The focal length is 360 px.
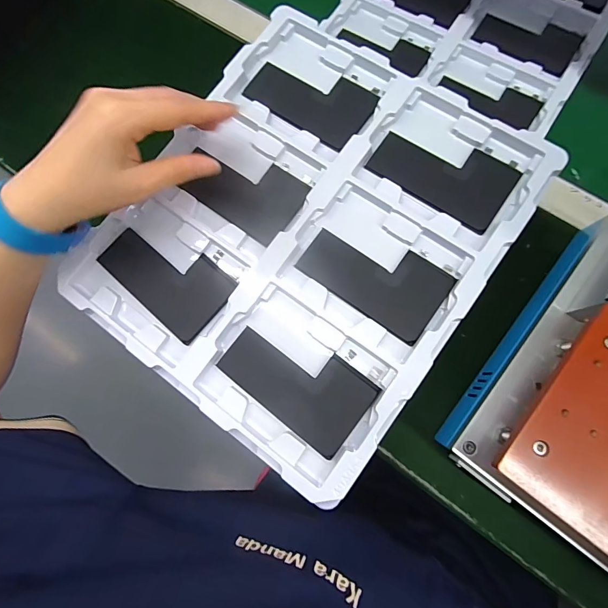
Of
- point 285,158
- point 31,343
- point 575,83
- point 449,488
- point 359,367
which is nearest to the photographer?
point 359,367

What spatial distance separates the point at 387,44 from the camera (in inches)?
16.52

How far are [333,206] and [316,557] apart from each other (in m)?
0.237

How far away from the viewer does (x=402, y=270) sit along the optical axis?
0.921ft

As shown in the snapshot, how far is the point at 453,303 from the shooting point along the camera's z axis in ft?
0.874

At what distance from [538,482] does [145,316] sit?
1.012ft

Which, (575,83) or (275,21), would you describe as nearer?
(275,21)

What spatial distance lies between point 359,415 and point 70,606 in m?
0.186

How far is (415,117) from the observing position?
30.3 cm

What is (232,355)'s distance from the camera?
279mm

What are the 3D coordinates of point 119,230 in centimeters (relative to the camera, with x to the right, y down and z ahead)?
(-15.5, -6.2, 30.1)

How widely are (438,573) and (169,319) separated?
0.250 m

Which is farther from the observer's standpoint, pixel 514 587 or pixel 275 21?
pixel 514 587

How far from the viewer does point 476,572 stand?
1.240 feet

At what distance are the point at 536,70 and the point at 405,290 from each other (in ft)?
1.068

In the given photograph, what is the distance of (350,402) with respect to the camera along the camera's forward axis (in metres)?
0.267

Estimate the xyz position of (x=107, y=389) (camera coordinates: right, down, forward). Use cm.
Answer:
(-38.8, 16.9, 71.9)

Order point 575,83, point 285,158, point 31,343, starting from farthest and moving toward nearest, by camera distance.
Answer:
point 31,343, point 575,83, point 285,158

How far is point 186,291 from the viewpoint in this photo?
29.0 cm

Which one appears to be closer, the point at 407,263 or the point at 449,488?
the point at 407,263

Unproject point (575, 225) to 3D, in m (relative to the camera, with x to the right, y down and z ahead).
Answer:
(0.274, -0.079, 0.370)

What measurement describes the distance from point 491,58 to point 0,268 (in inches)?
20.16

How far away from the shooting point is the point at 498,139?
29.2 cm
